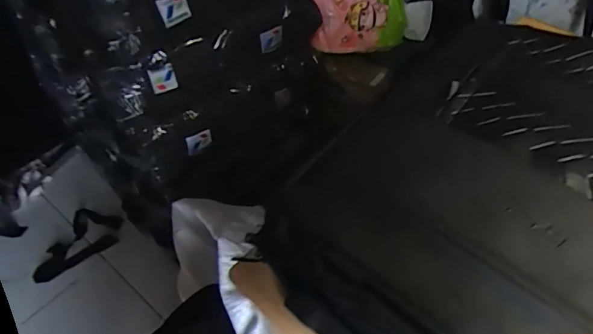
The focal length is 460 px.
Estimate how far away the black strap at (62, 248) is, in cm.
134.7
